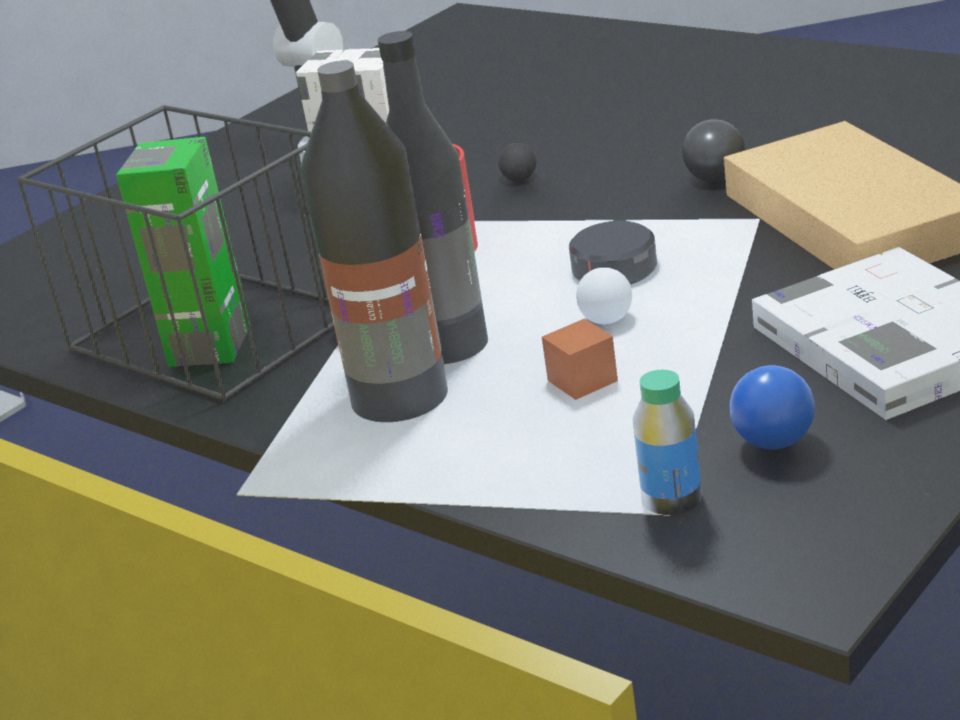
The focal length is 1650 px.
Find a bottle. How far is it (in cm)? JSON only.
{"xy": [372, 255], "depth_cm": 136.2}
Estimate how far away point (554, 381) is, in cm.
145.4
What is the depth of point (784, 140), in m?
1.739
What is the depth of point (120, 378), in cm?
158.6
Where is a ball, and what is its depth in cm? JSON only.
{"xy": [604, 296], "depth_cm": 150.7}
